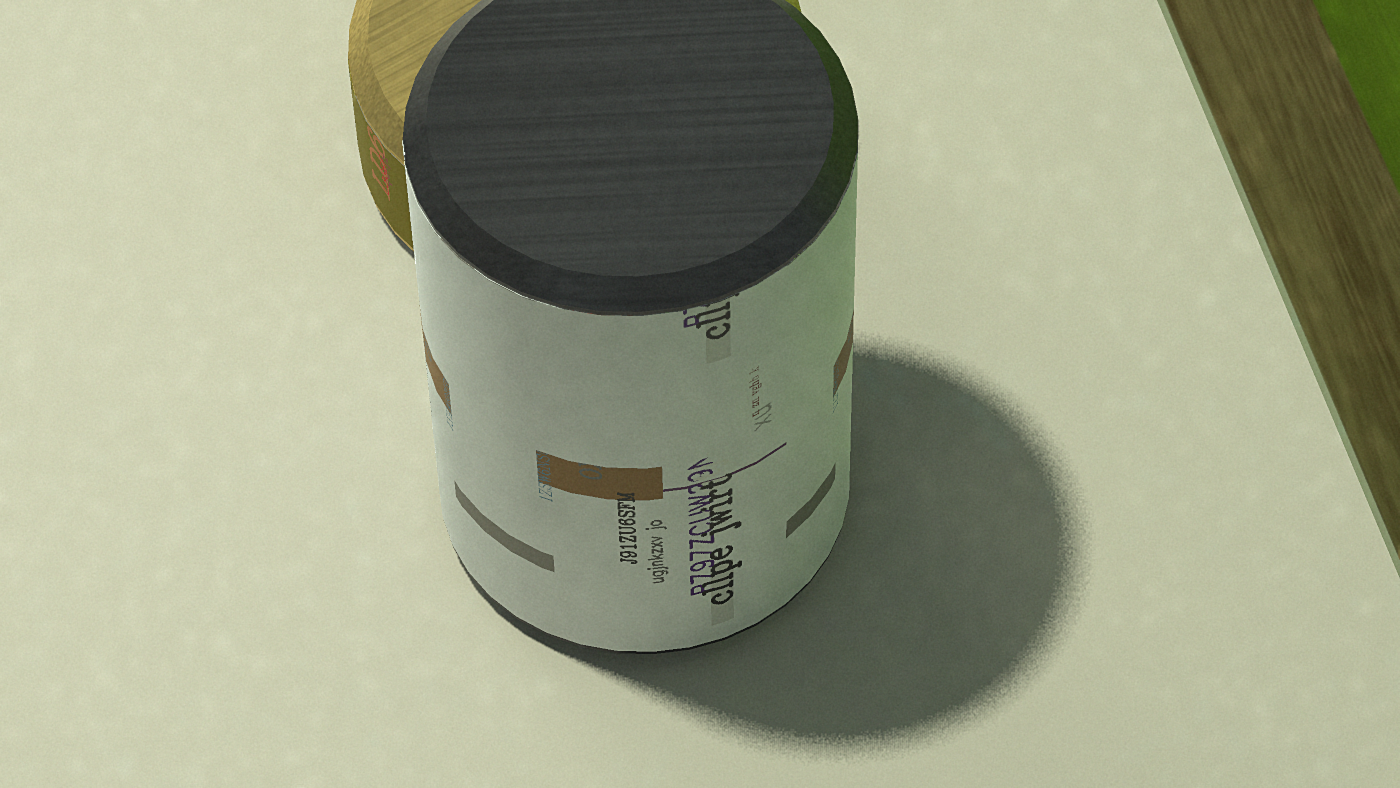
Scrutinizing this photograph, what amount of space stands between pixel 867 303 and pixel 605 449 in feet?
0.373

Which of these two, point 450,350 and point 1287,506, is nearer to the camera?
point 450,350

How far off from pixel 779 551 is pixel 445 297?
0.280 ft

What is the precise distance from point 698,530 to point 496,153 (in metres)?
0.080

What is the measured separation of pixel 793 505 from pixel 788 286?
65 mm

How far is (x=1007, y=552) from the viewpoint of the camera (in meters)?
0.819

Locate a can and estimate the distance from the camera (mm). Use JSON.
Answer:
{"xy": [637, 309], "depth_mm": 719}

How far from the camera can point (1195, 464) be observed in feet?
2.721

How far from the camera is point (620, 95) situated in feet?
2.425

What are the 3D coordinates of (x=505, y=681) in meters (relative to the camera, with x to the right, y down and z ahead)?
(-0.034, 0.051, 0.804)

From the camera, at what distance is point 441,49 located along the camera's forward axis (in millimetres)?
747

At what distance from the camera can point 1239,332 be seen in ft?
2.776

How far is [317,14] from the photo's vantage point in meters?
0.893

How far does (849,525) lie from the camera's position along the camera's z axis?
2.699ft

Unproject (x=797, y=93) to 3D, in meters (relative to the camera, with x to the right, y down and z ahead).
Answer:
(0.016, -0.049, 0.739)

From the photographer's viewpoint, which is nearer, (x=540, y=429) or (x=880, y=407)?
(x=540, y=429)

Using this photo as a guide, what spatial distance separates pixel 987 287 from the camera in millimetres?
853
